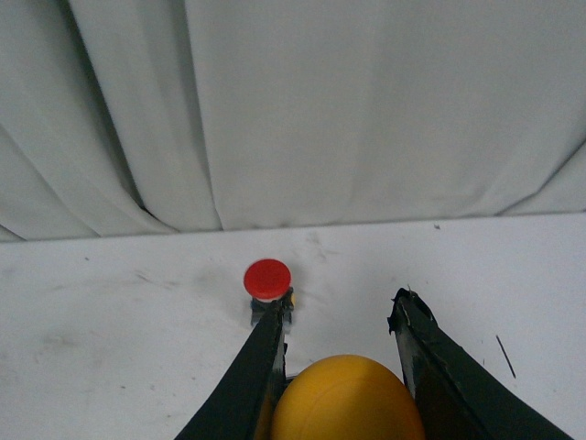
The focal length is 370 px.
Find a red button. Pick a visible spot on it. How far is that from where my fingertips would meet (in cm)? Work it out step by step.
Where the fingertips would meet: at (322, 306), depth ≈ 10.0 cm
Red button: at (267, 279), depth ≈ 30.0 cm
Forward = object depth - fingertip depth = 30.0 - 10.0 = 20.0 cm
Right of the fingertips ≈ -2.9 cm
Down from the fingertips ≈ 2.2 cm
Total distance = √(forward² + right² + down²) = √(20.0² + (-2.9)² + 2.2²) = 20.3 cm
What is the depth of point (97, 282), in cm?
38.9
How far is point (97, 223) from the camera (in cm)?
39.1
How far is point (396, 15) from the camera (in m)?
0.236
